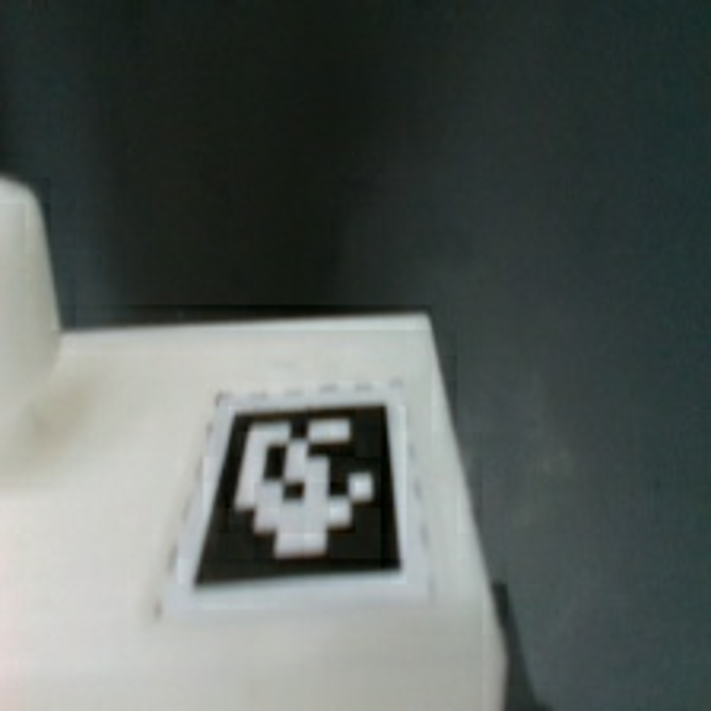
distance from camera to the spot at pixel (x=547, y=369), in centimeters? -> 14 cm
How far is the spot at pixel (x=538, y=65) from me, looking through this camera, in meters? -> 0.12 m
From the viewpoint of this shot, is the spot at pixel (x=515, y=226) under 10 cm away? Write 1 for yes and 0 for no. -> 0
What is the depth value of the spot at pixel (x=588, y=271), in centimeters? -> 13 cm
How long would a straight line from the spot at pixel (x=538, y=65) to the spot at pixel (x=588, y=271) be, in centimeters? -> 3 cm
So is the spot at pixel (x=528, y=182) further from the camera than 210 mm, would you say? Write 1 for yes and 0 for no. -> 0
